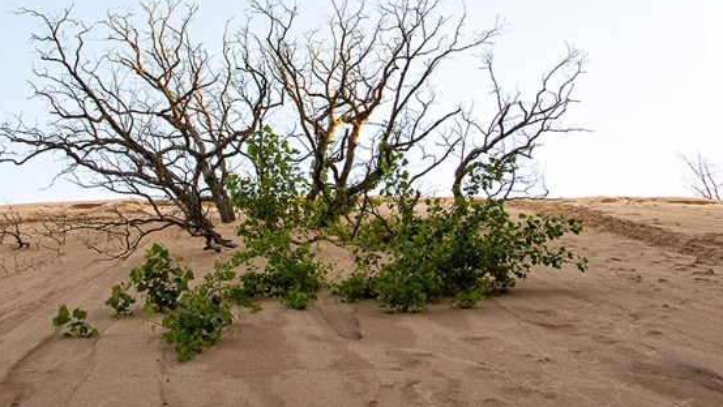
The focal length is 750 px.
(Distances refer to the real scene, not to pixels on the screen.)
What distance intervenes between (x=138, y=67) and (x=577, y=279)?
9.94 meters

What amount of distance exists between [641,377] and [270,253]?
3180mm

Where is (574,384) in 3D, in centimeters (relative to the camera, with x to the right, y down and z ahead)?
(113, 95, 437)

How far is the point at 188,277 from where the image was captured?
5.68 metres

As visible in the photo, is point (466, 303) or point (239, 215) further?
point (239, 215)

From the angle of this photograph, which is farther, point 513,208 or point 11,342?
point 513,208

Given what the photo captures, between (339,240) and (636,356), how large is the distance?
482 centimetres

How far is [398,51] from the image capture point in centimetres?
1491

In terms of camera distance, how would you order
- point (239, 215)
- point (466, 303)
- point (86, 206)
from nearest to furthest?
point (466, 303)
point (239, 215)
point (86, 206)

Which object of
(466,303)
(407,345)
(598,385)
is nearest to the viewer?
(598,385)

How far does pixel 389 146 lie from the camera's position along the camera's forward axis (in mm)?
13384

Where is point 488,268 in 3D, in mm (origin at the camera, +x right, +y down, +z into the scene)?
(1039, 509, 6606)

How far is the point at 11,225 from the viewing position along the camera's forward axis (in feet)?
44.1

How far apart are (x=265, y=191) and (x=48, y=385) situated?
3.75 metres

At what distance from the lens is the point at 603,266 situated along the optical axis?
8.28 m

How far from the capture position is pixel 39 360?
15.7 feet

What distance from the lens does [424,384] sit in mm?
4346

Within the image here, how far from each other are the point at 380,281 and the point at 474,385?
214cm

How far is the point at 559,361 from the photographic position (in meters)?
4.77

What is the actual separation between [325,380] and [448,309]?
6.49ft

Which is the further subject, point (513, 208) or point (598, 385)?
point (513, 208)

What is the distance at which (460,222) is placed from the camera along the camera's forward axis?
268 inches

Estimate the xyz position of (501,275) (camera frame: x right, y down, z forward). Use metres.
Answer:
(1.16, 0.58, 6.67)
